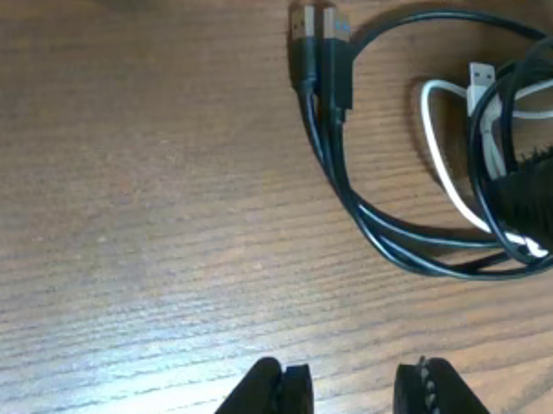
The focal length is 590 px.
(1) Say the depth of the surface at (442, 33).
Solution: It's 0.267 metres away.
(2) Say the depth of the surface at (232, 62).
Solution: It's 0.241 metres away.
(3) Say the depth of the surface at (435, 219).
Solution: It's 0.264 metres away.
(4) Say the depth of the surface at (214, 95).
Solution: It's 0.239 metres away.
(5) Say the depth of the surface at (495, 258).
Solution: It's 0.267 metres away.
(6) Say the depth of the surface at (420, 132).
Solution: It's 0.263 metres away.
